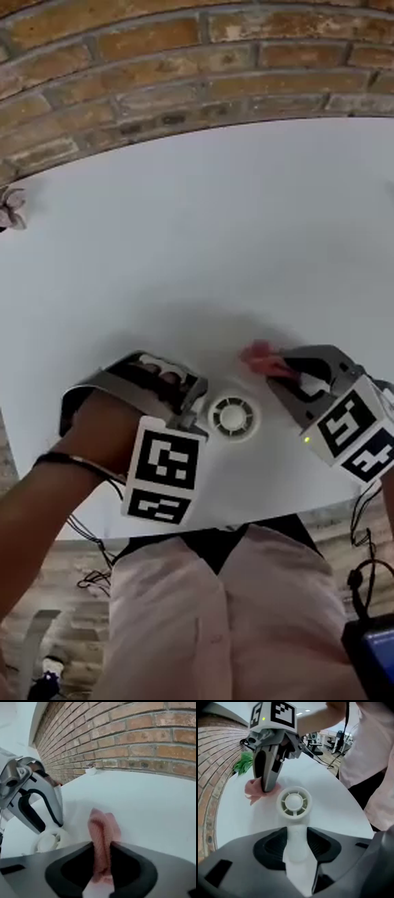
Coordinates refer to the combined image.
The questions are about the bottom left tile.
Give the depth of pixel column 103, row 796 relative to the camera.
The depth is 27 cm.

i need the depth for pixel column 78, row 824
It's roughly 20 cm from the lens.

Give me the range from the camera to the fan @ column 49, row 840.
Somewhere near 13 cm.

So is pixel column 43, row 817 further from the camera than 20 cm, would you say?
yes

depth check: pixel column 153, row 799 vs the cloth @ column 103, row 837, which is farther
Looks like pixel column 153, row 799.

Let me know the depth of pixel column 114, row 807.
Approximately 21 cm.

